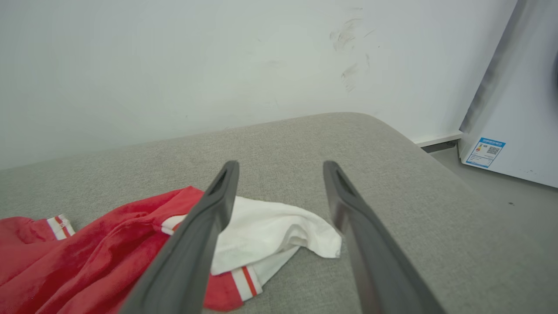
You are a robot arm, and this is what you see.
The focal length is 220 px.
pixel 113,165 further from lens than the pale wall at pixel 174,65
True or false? False
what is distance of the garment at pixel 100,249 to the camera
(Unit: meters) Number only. 0.152
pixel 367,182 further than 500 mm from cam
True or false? False
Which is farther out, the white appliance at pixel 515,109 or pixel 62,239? white appliance at pixel 515,109
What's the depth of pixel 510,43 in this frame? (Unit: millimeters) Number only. 584
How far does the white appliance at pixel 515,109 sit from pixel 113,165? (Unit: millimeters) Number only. 1024
